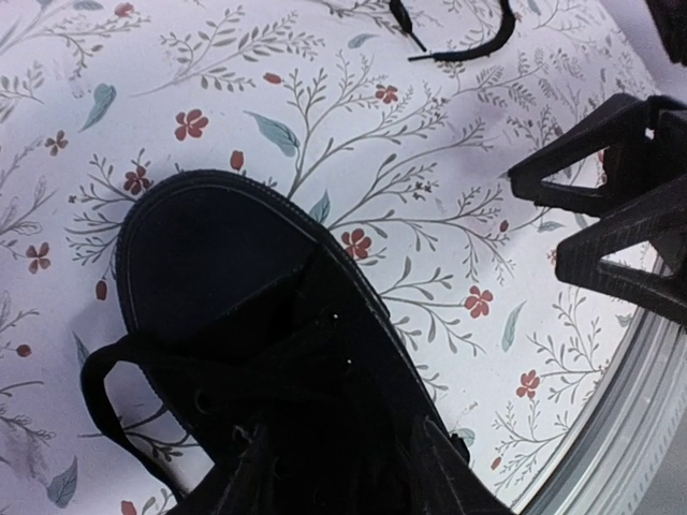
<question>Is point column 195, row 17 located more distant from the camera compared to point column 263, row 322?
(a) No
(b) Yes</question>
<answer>b</answer>
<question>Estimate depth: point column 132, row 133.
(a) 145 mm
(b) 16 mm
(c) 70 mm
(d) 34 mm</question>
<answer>a</answer>
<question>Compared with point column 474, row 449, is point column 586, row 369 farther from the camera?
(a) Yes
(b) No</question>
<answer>a</answer>
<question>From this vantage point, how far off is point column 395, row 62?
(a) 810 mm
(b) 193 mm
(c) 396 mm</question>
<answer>b</answer>
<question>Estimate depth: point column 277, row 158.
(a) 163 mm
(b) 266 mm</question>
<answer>a</answer>
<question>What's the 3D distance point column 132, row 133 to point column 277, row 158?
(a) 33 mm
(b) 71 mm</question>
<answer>b</answer>
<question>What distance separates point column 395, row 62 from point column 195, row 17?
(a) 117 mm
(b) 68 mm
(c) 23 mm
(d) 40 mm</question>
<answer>a</answer>
